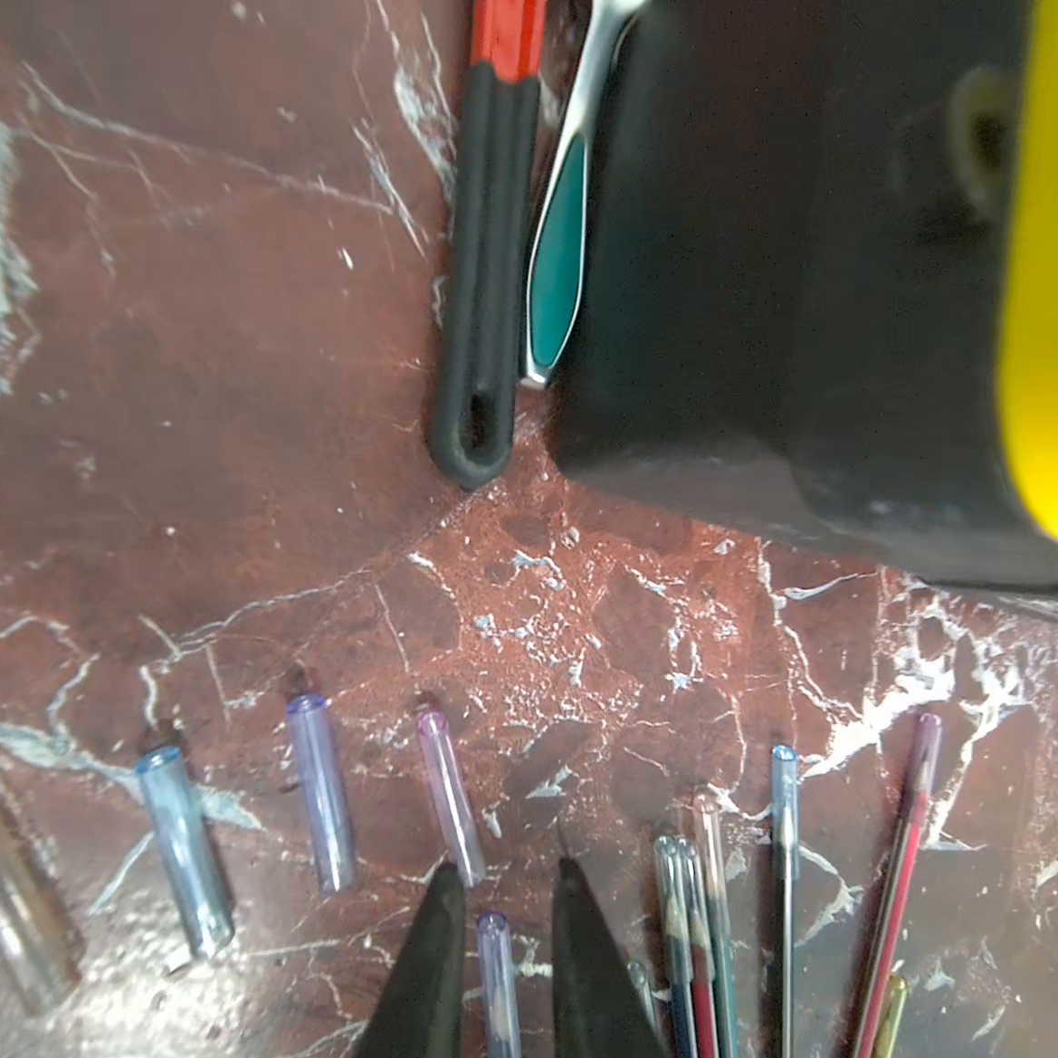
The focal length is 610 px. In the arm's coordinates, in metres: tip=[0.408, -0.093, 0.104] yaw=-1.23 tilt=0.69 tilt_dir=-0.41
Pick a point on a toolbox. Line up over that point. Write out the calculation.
Toolbox: pixel (814, 328)
Going straight down, the gripper lands at: (357, 739)
Error right in the image ≈ 0.037 m
Error up in the image ≈ 0.080 m
Image right, in the arm's axes = (cos(yaw), sin(yaw)) = (cos(-1.23), sin(-1.23)) = (0.334, -0.942)
Image up, in the arm's axes = (-sin(yaw), cos(yaw)) = (0.942, 0.334)
Move = error right * image right + error up * image up = 0.037 * (0.334, -0.942) + 0.080 * (0.942, 0.334) = (0.088, -0.008) m
Target = tip + move = (0.408, -0.093) + (0.088, -0.008) = (0.496, -0.101) m
Length of the move = sqrt(0.088^2 + (-0.008)^2) = 0.088 m
Already lined up (within 0.02 m)? 0.088 >= 0.02, so no
